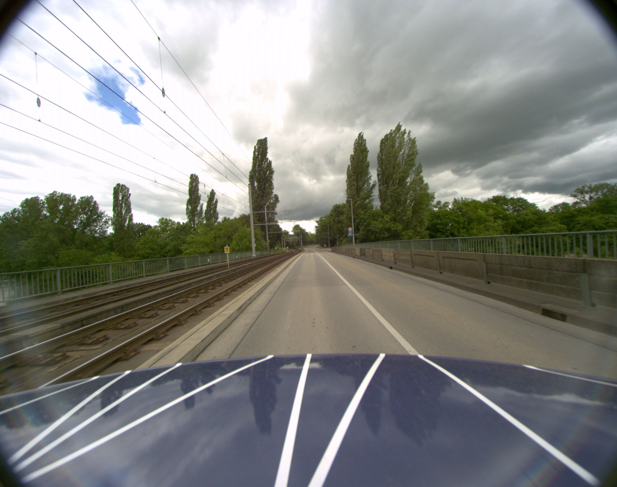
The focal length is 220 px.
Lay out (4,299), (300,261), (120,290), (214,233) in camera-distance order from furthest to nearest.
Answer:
(214,233), (300,261), (120,290), (4,299)

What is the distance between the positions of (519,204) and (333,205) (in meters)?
52.2

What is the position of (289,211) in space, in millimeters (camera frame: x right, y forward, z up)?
(-3256, 35111, 5564)

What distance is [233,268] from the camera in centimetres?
1680

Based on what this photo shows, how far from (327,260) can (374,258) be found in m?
4.86

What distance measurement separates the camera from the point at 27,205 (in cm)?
5432

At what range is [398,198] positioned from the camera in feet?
151

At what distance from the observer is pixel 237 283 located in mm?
10298

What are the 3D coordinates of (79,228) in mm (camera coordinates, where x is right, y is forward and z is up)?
(-67327, 63430, 5184)

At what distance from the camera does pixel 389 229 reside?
45175mm

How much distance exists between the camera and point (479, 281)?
604cm

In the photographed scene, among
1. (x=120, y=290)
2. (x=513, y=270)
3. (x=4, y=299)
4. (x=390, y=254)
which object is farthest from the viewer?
(x=390, y=254)

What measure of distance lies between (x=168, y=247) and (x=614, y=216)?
137 m

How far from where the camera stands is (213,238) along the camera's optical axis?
4889cm

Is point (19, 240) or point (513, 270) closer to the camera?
point (513, 270)

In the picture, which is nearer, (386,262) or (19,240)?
(386,262)

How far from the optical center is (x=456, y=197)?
6030 cm

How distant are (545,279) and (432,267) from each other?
4.11 metres

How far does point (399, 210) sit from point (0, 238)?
99640 millimetres

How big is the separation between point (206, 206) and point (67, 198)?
3837 cm

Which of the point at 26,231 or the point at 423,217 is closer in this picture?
the point at 423,217

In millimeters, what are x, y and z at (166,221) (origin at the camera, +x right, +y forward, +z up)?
(-51310, 77926, 8969)

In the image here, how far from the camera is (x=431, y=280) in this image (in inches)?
306
